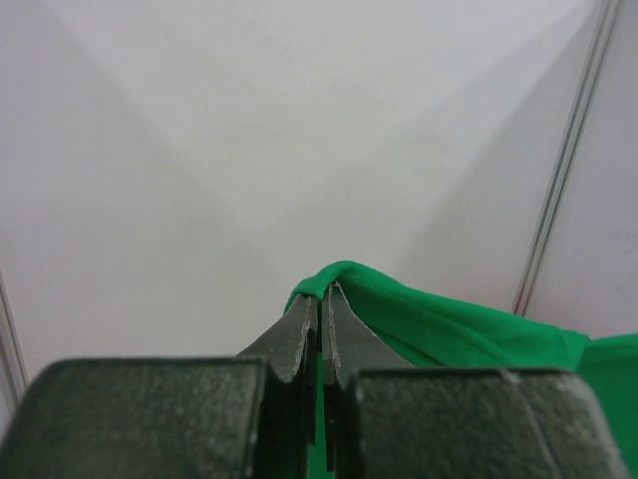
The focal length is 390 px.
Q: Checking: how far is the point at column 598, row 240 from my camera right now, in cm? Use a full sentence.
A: From the lens, the point at column 598, row 240 is about 90.8 centimetres away.
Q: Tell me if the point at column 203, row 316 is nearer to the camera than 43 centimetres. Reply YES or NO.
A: NO
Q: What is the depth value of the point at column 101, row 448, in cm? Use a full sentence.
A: The point at column 101, row 448 appears at a camera distance of 3.0 centimetres.
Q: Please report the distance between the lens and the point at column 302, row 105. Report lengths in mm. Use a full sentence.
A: The point at column 302, row 105 appears at a camera distance of 704 millimetres.
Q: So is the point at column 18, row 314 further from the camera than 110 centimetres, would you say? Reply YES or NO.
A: NO
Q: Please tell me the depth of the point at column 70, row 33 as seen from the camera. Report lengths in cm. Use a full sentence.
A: Along the camera's viewing axis, the point at column 70, row 33 is 55.3 centimetres out.
